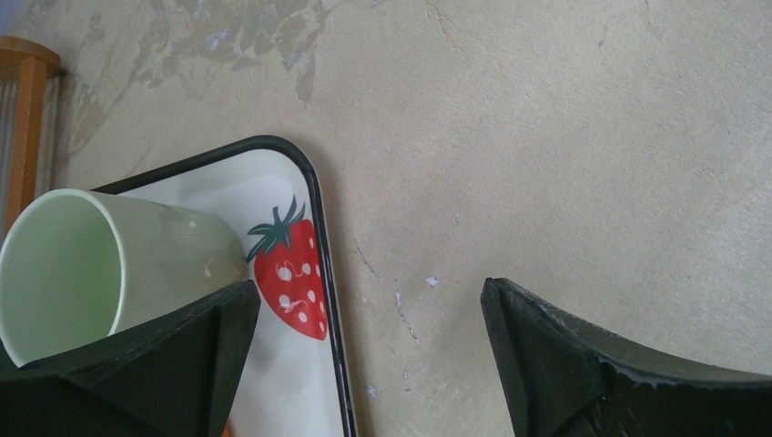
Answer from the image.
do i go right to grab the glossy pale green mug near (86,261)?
Nope

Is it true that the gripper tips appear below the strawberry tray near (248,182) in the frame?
Yep

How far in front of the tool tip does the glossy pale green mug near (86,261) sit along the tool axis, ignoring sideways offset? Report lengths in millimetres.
50 millimetres

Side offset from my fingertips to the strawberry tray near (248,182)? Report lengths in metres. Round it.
Left 0.09 metres

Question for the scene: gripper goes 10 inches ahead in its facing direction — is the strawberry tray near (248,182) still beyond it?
Nope

